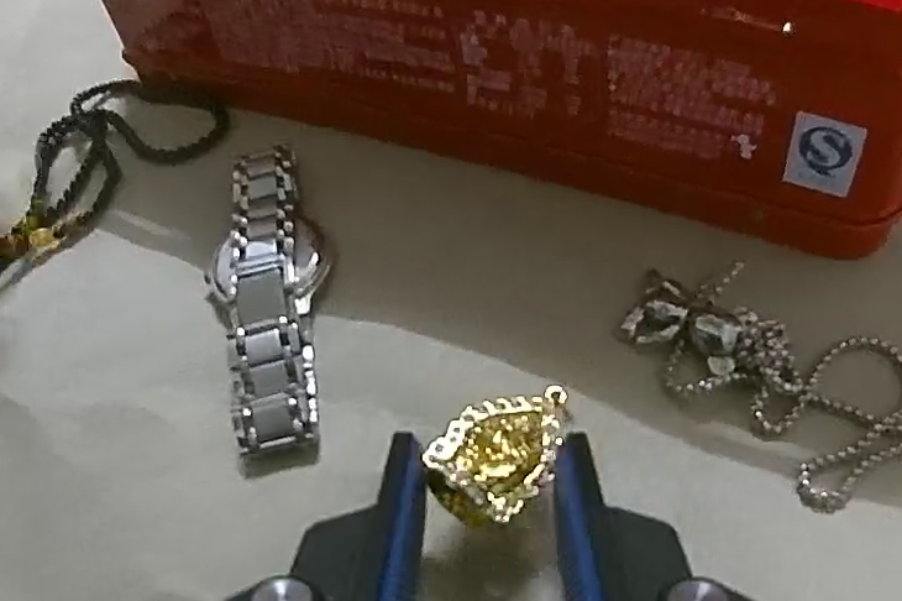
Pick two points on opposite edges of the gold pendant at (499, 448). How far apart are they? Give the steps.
True size ≈ 2.1 cm
Edges: (488, 401), (516, 518)
Apparent size = √((516 - 488)² + (518 - 401)²) = 120 px
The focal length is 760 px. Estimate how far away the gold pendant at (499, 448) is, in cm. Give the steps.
Depth = focal length · true size / apparent size = 760 · 2.1 / 120 = 13.3 cm
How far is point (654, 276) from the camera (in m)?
0.164
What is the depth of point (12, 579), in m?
0.132
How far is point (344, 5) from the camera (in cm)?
17.0
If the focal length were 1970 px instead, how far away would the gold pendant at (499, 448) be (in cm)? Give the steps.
Depth = focal length · true size / apparent size = 1970 · 2.1 / 120 = 34.5 cm
